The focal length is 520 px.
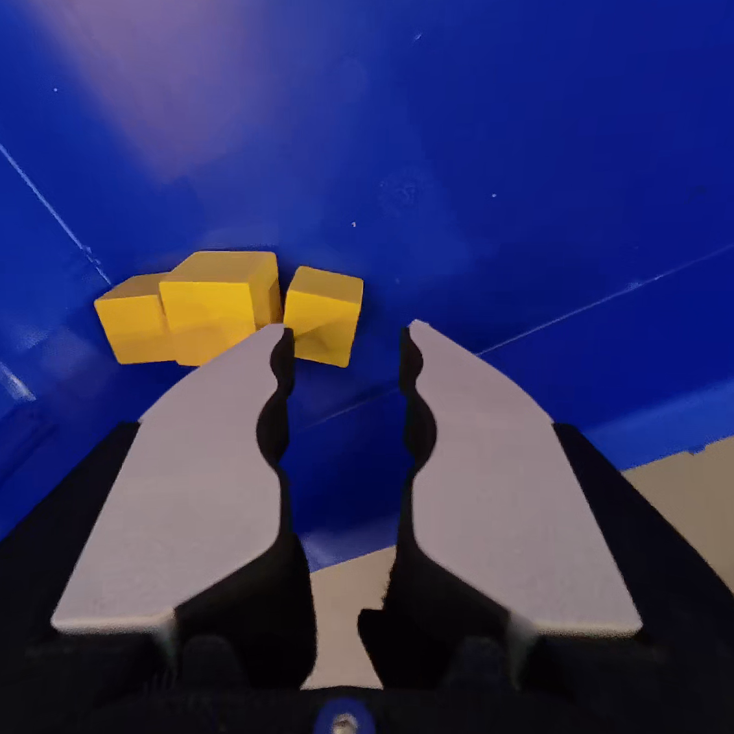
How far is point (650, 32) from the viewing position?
0.123 m

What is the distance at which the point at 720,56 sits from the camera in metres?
0.124

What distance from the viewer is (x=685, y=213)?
0.470ft

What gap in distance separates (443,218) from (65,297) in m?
0.109

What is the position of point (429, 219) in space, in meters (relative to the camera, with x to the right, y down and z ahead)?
(0.017, -0.041, 0.148)

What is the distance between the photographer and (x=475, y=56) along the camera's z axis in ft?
0.418

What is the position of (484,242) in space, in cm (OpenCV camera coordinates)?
(3.3, -3.5, 15.1)

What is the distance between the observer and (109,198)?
0.147 metres

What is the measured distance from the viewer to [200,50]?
12.8 centimetres

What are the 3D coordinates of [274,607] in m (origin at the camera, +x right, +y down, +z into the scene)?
(-0.014, 0.035, 0.075)

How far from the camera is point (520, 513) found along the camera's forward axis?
7.6cm

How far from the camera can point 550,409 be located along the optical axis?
0.137 m

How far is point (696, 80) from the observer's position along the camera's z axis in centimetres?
12.7
